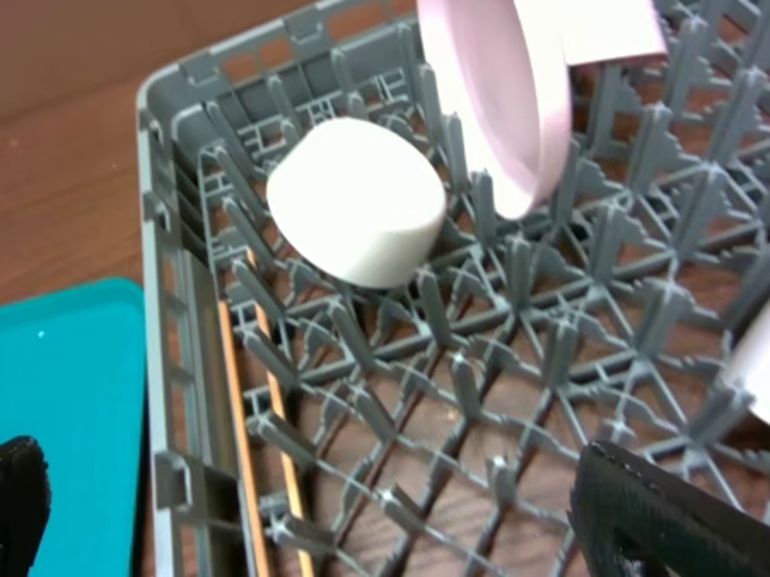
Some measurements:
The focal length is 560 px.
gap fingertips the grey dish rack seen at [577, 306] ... 30.4 centimeters
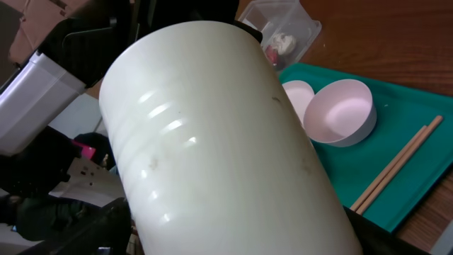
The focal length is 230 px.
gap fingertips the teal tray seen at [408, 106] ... 37.0 centimeters
